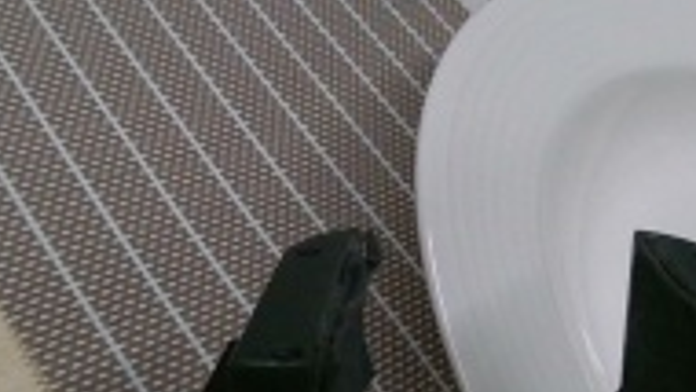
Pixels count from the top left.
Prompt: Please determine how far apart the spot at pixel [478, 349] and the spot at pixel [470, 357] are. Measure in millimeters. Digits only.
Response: 3

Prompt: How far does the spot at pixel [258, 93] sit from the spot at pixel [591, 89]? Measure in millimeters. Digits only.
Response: 81

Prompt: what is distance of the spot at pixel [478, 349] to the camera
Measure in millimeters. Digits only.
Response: 126

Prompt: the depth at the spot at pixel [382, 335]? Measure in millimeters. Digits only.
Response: 164

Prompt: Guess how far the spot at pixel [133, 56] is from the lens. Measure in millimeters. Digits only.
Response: 194

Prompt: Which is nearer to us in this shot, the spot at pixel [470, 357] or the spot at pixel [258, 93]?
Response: spot at pixel [470, 357]

